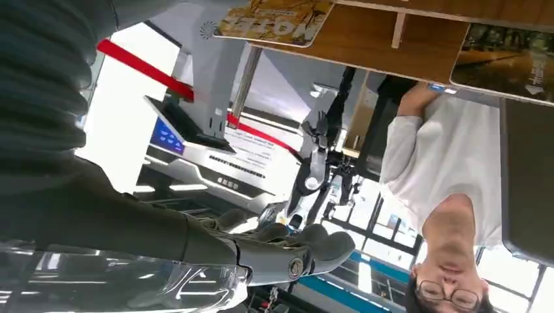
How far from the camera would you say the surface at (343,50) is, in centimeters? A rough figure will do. 16 centimeters
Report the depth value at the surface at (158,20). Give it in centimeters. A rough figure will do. 290 centimeters
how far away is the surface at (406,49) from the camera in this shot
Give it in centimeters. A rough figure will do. 15 centimeters
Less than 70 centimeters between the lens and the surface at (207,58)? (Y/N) N
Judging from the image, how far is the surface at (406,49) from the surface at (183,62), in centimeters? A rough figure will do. 365 centimeters
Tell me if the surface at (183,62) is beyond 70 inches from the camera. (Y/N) Y
